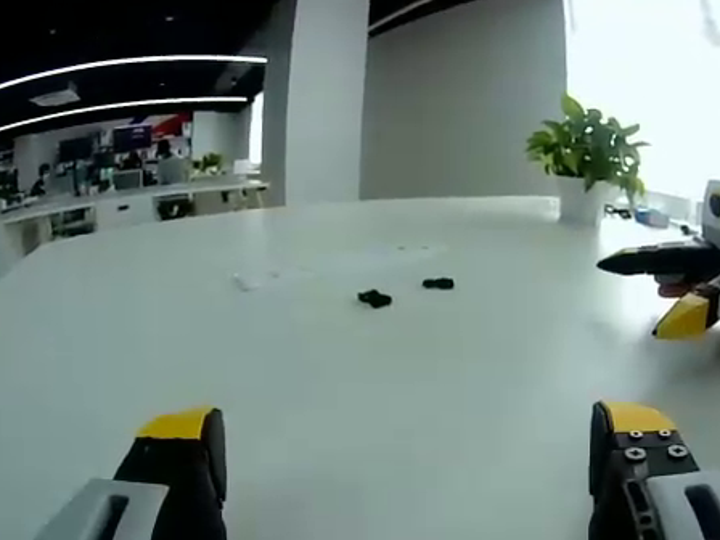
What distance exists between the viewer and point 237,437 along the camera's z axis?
0.153 meters

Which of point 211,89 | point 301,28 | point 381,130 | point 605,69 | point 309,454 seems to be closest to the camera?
point 309,454

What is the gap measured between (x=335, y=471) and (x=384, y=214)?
72.4 cm

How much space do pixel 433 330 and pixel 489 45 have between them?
2892mm

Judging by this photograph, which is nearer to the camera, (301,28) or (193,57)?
(301,28)

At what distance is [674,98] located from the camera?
1247 mm

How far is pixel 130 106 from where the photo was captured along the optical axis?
446.5 centimetres

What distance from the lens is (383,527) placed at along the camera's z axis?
0.348 ft

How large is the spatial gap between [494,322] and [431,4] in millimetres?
3373

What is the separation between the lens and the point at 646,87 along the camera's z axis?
1.396m

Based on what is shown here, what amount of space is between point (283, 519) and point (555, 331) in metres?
0.247

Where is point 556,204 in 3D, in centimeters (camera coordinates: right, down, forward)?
(80.9, -26.5, 122.1)

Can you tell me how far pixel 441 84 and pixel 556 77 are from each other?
43.86 inches

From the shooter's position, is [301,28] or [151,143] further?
[151,143]

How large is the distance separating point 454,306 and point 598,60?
2562 mm

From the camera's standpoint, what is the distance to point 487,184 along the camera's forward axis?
8.447ft

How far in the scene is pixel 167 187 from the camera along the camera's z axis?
2.495 m

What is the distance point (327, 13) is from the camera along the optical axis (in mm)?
2156

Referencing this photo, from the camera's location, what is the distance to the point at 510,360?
0.714 feet

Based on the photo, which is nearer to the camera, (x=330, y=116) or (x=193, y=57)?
(x=330, y=116)

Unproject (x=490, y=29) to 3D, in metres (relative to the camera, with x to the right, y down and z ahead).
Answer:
(1.033, -1.996, 2.155)

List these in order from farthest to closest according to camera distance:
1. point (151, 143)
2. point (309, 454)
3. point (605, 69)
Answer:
point (151, 143) → point (605, 69) → point (309, 454)

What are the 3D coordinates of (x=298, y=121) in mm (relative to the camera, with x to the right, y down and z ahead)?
(-494, -1117, 2394)
